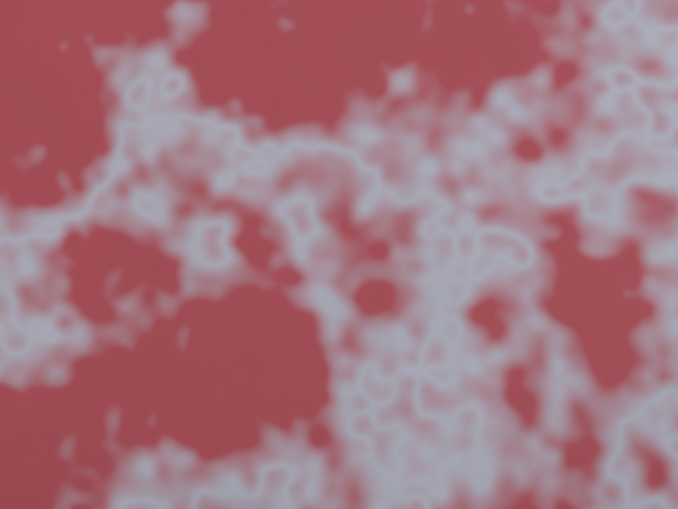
**Question:** From this vantage point, how far off is the spot at column 441, row 57? Tell me briefly.
**Answer:** 4.6 in.

**Question:** Is the spot at column 136, row 107 nearer than 8.1 in to the camera or not?
**Answer:** Yes

**Question:** What's the camera's distance to the spot at column 13, row 72? Tell me briefly.
**Answer:** Around 4.6 in.

**Question:** Could you estimate how far the spot at column 324, row 223 is from the camera? Tell me briefly.
**Answer:** Depth: 4.5 in.

**Question:** how far away is the spot at column 287, row 355 from the camera in this shot
Tell me briefly.
**Answer:** About 4.5 in.

**Question:** The spot at column 390, row 285 closer than 6.8 in to the lens?
**Answer:** Yes

